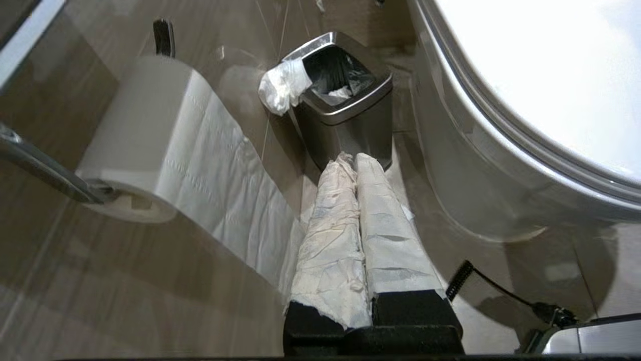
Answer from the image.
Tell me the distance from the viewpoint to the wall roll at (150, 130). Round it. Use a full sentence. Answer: Judging by eye, the wall roll at (150, 130) is 19 cm from the camera.
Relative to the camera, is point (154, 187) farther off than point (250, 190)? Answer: No
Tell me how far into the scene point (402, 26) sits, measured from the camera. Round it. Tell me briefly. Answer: The photo places point (402, 26) at a depth of 101 cm.
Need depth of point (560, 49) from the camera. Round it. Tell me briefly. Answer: Point (560, 49) appears at a camera distance of 37 cm.
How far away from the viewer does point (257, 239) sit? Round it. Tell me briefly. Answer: The distance between the lens and point (257, 239) is 31 cm.
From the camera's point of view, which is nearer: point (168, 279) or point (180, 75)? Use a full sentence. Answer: Comparing point (168, 279) and point (180, 75), the smaller distance from the camera belongs to point (180, 75).
